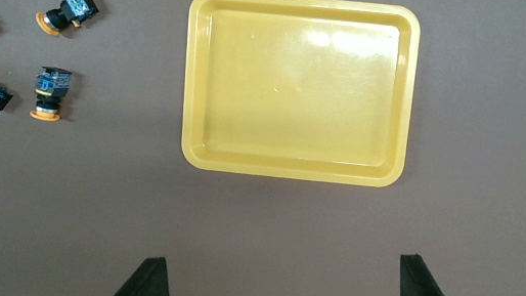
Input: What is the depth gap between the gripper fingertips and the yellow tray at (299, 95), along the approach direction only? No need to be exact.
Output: approximately 0.45 m
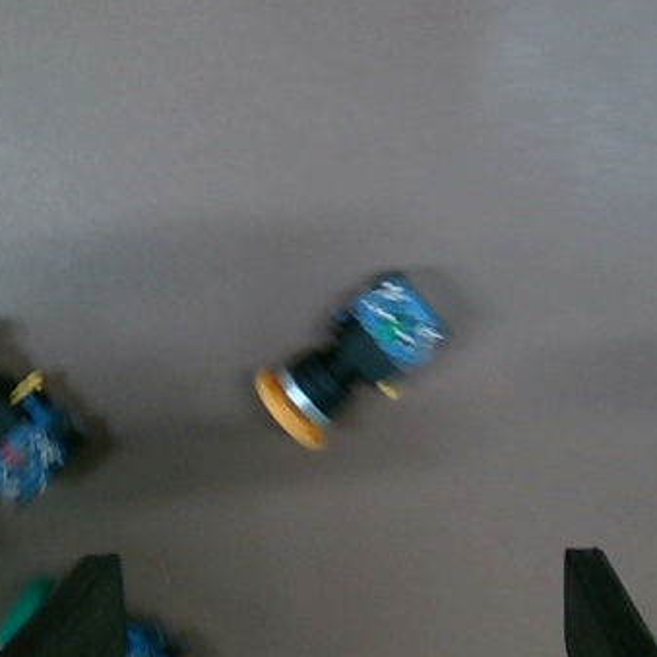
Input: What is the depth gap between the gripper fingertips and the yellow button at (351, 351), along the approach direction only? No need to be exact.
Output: approximately 0.15 m
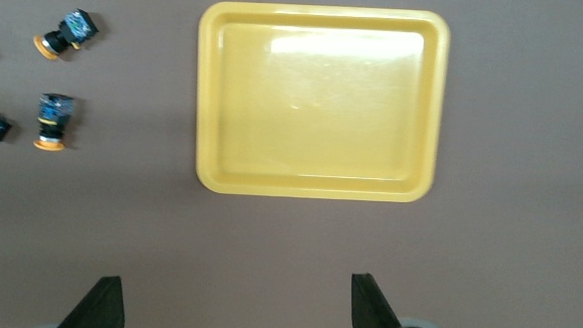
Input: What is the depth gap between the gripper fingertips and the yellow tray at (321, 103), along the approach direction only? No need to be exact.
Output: approximately 0.40 m
